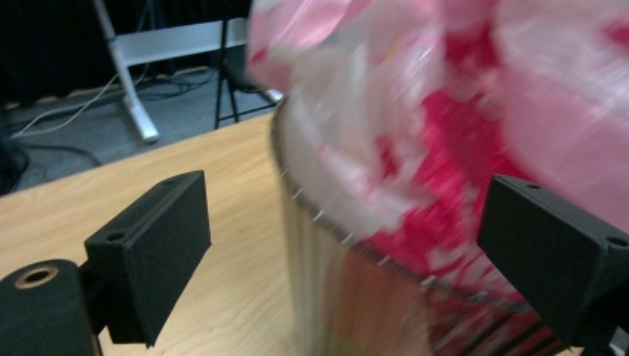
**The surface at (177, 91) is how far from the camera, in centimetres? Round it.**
~198 cm

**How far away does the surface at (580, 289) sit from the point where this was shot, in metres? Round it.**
~0.06 m

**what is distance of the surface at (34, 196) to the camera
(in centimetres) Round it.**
~46 cm

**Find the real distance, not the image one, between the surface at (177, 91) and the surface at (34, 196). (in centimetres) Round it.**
~167 cm

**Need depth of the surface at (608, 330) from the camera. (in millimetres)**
~65 mm

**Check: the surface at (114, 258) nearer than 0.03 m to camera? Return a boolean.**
false

